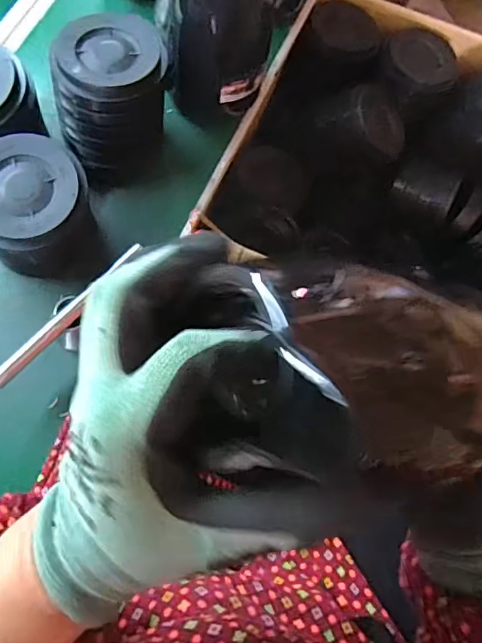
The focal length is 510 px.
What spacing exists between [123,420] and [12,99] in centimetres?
46.3

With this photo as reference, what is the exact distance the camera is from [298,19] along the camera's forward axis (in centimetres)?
73.6

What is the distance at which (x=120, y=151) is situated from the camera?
0.61 metres

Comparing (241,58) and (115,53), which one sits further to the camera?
(241,58)

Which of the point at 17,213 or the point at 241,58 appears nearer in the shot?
the point at 17,213

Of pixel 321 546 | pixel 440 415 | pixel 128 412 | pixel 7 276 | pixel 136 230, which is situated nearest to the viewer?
pixel 128 412

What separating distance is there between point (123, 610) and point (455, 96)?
0.82 metres

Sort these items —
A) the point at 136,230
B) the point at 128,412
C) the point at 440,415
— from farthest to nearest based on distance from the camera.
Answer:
1. the point at 136,230
2. the point at 440,415
3. the point at 128,412

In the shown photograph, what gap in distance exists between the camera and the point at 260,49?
0.59m

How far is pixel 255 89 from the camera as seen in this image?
63.9 cm

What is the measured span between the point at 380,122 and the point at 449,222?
19.7cm

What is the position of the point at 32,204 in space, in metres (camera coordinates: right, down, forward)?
(-0.207, -0.117, 0.481)

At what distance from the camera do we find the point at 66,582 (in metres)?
0.21

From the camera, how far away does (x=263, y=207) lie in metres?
0.79

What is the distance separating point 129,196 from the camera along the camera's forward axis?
0.64 m

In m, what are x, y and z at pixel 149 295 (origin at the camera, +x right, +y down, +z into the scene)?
(-0.038, -0.011, 0.204)

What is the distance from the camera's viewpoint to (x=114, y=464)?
0.613 feet

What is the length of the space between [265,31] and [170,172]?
8.04 inches

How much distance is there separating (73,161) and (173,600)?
39.2 cm

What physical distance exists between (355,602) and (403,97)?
27.55 inches

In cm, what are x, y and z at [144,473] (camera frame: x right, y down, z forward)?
(-3.6, 5.5, 18.9)

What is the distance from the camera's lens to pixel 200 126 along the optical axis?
26.37 inches

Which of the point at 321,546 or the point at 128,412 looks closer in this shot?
the point at 128,412
